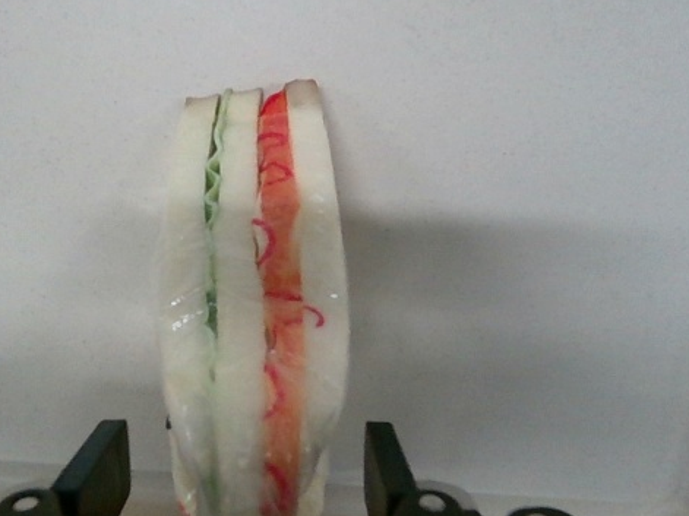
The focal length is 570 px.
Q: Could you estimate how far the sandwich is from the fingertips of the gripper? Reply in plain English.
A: The gap is 0.038 meters.
